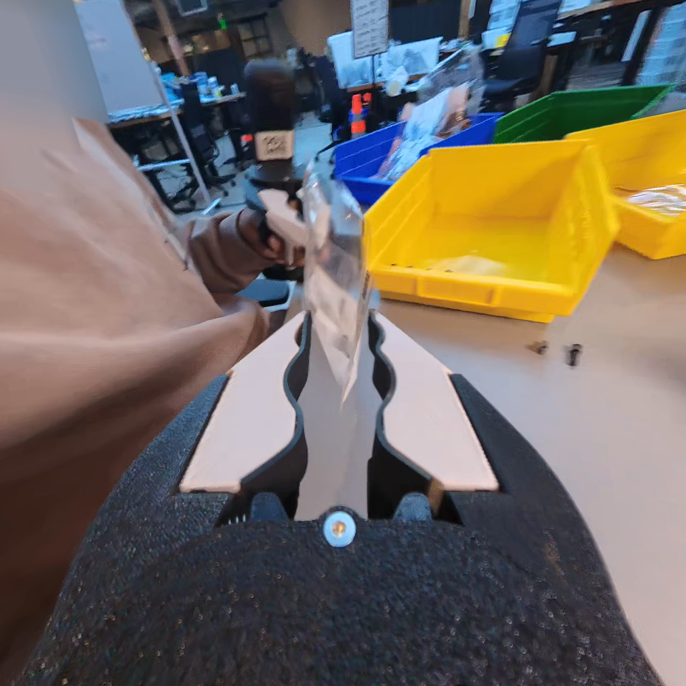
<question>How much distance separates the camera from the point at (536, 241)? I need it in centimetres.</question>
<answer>40.9</answer>
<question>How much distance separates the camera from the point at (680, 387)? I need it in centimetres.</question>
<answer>22.7</answer>
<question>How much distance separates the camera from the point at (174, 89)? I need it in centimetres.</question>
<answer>291.9</answer>
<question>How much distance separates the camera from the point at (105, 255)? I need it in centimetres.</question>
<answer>21.4</answer>
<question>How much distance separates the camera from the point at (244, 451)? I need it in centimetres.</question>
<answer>6.9</answer>
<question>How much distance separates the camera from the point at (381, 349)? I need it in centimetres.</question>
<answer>10.6</answer>
